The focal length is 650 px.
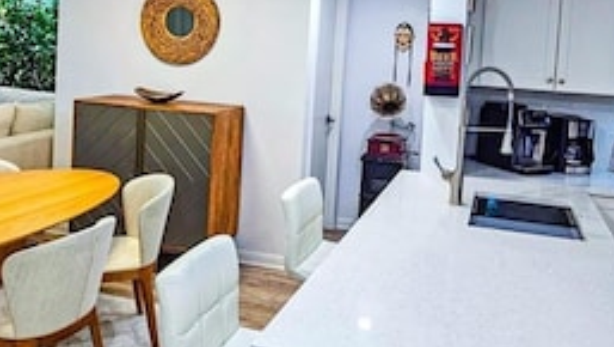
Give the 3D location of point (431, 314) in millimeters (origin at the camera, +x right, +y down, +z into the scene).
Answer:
(305, 329, 1631)

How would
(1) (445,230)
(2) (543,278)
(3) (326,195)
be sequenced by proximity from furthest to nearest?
(3) (326,195) → (1) (445,230) → (2) (543,278)

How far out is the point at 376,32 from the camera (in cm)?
539

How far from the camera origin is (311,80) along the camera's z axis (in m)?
4.43

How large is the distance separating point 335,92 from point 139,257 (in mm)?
2603

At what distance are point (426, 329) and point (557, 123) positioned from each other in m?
2.34

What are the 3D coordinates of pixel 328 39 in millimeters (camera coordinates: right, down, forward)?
(175, -1052, 4964)

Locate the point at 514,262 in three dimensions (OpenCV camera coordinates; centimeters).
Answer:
(64, 26, 201)

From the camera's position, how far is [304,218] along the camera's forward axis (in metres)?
2.72

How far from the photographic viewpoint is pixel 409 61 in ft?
17.5

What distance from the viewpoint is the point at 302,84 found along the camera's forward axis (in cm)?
437

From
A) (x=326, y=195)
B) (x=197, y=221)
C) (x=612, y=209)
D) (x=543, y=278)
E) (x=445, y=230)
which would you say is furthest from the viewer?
(x=326, y=195)

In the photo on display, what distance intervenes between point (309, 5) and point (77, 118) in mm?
1710

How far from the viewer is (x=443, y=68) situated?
321 cm

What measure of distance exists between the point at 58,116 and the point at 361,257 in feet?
12.0

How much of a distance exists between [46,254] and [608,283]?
1.86 meters

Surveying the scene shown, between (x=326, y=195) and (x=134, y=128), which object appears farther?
(x=326, y=195)

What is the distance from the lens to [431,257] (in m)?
2.02

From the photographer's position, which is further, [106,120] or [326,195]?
[326,195]

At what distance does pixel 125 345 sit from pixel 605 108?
9.40 ft

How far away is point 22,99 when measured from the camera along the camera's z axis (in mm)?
5853

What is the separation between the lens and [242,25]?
4.43m

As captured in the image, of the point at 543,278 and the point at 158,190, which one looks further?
the point at 158,190
